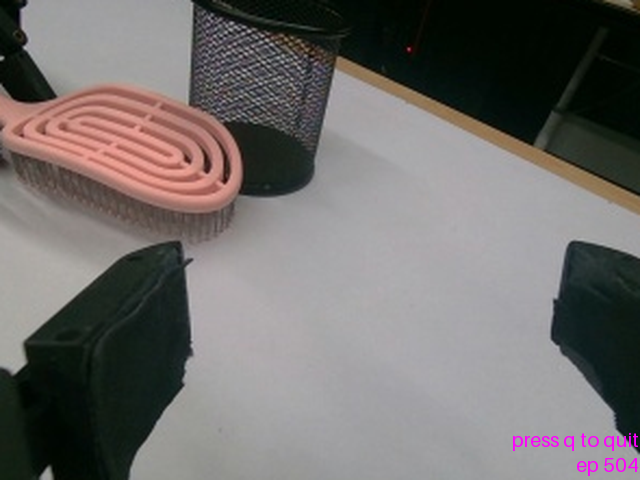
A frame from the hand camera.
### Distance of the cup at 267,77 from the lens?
approx. 23.5 cm

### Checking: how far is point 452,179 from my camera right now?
approx. 35.0 cm

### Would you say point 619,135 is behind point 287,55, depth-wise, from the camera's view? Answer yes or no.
yes

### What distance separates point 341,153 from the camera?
approx. 34.6 cm

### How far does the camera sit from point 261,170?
approx. 27.1 cm

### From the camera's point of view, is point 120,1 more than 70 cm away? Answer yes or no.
no

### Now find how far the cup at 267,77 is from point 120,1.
approx. 37.7 cm

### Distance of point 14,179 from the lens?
approx. 24.5 cm

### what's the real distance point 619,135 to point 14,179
approx. 174.9 cm

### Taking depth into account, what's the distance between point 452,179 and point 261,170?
approx. 15.4 cm

